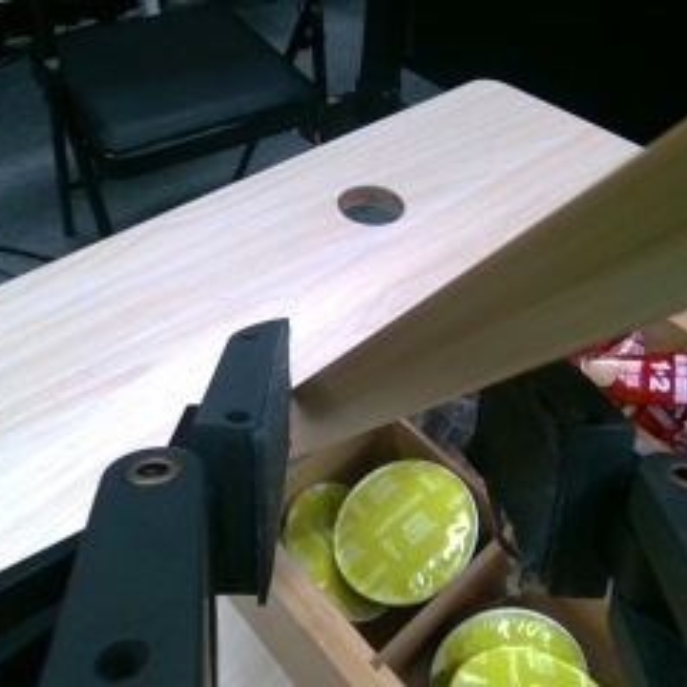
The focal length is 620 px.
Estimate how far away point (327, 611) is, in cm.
19.0
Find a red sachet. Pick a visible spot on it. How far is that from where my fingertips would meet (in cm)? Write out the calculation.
Where the fingertips would meet: pixel (387, 384), depth ≈ 11.4 cm
Red sachet: pixel (656, 379), depth ≈ 24.5 cm
Ahead = object depth - fingertip depth = 24.5 - 11.4 = 13.1 cm
Right of the fingertips ≈ 11.8 cm
Down from the fingertips ≈ 0.7 cm
Total distance = sqrt(ahead^2 + right^2 + down^2) = sqrt(13.1^2 + 11.8^2 + 0.7^2) = 17.6 cm
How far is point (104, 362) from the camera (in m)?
0.35
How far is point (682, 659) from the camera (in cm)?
6.5
